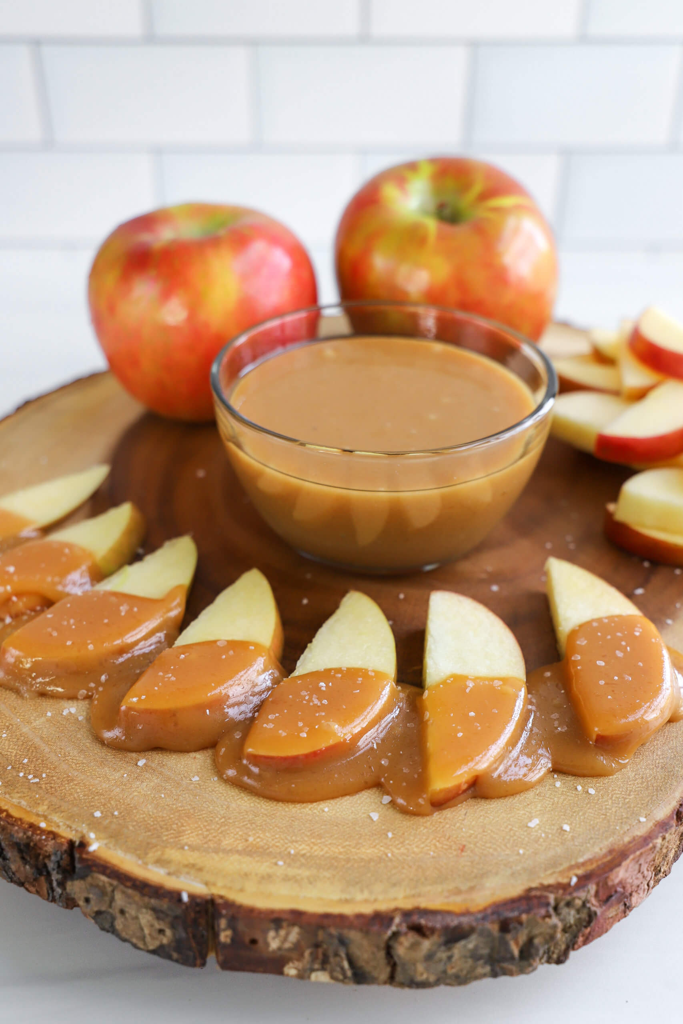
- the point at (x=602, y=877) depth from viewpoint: 14.3 inches
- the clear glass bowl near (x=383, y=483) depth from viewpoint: 17.0 inches
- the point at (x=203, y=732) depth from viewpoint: 15.7 inches
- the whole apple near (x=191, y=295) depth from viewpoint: 20.4 inches
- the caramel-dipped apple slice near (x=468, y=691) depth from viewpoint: 15.8 inches
